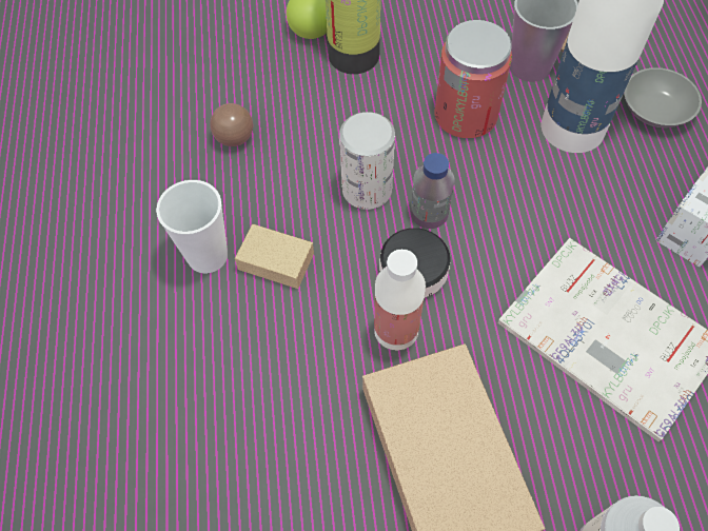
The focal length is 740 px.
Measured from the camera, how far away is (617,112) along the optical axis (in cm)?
104.0

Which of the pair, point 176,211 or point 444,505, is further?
point 176,211

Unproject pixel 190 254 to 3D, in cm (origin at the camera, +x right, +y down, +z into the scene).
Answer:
(-19.4, -1.3, 87.4)

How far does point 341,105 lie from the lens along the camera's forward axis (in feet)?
3.456

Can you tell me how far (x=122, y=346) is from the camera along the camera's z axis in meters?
0.878

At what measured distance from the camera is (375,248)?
3.079ft

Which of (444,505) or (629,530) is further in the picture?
(444,505)

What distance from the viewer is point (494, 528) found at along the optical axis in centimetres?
73.0

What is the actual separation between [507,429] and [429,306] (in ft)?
0.565

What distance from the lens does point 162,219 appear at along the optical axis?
84.1 centimetres

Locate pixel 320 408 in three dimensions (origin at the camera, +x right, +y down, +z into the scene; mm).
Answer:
(-38, 162, 838)

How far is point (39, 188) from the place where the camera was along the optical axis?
991 millimetres

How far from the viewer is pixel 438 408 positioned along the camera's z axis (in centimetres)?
79.1

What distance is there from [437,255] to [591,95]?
27.5 cm

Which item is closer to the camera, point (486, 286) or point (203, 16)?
point (486, 286)

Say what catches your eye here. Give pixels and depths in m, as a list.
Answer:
- cup [536, 40]: 0.990 m
- box [274, 256]: 0.901 m
- jar [472, 78]: 0.916 m

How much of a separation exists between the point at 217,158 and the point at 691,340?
644 mm

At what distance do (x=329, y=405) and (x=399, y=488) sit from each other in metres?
0.127
